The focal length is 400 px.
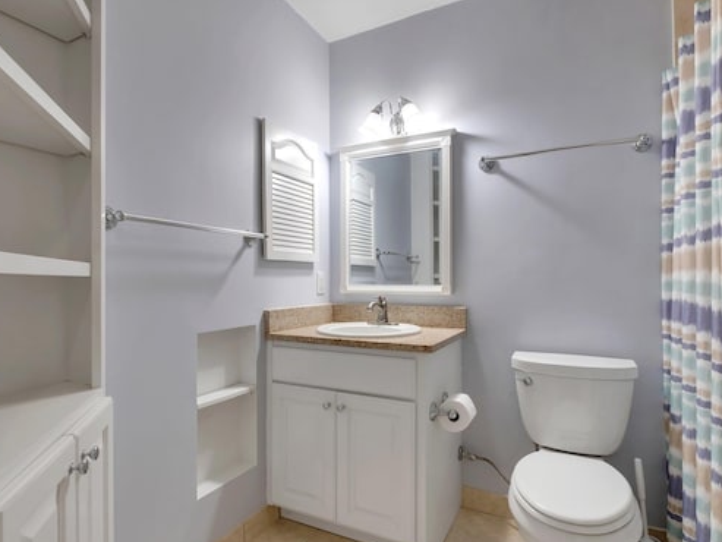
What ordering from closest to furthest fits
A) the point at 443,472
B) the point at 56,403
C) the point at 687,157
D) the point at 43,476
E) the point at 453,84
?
1. the point at 43,476
2. the point at 56,403
3. the point at 687,157
4. the point at 443,472
5. the point at 453,84

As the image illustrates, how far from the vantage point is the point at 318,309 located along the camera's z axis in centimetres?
218

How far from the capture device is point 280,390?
1.78 metres

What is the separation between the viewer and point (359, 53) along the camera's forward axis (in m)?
2.29

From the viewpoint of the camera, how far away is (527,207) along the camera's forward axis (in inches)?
72.3

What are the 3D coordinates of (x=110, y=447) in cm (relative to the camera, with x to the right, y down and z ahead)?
(-62, 44, 100)

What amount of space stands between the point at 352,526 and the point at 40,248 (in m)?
1.47

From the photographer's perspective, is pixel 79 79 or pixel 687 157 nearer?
pixel 79 79

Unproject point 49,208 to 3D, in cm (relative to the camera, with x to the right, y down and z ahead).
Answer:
(-80, -16, 107)

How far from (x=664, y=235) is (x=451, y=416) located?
1095mm

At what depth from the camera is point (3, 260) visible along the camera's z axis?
2.10ft

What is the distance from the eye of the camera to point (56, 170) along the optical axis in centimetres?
110

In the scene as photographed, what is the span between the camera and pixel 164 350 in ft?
4.55

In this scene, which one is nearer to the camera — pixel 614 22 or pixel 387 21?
pixel 614 22

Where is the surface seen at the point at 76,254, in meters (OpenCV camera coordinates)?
(-0.74, -0.04, 1.08)

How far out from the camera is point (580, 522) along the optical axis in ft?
3.47

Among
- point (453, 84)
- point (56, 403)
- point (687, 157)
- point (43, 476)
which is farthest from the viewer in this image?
point (453, 84)

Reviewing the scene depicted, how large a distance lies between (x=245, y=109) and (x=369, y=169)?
2.44 ft

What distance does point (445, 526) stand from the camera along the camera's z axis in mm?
1684

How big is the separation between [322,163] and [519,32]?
1164 mm

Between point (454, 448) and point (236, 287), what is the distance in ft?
4.03

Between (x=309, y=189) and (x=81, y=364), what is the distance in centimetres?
137
